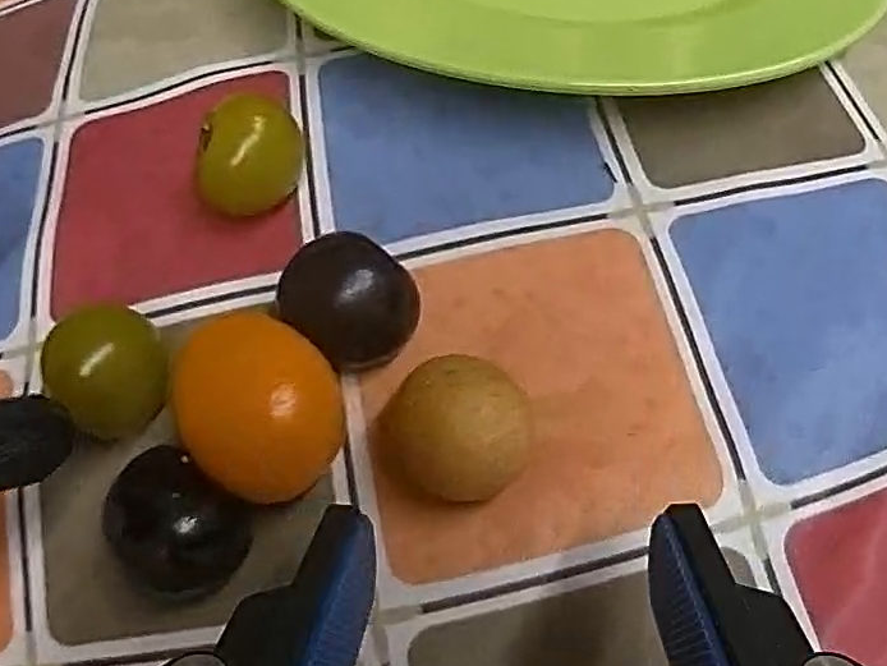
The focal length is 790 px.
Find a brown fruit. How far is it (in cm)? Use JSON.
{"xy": [459, 426], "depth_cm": 13.7}
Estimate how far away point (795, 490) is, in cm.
15.3
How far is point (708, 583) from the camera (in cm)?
9.7
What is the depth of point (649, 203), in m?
0.188
